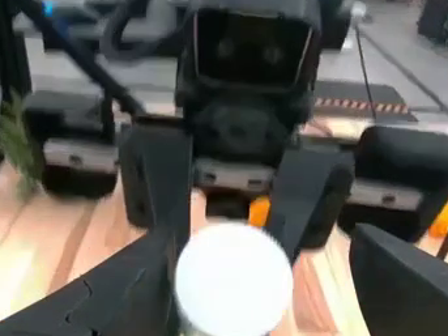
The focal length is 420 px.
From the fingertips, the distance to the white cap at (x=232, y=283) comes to 1.9 centimeters.
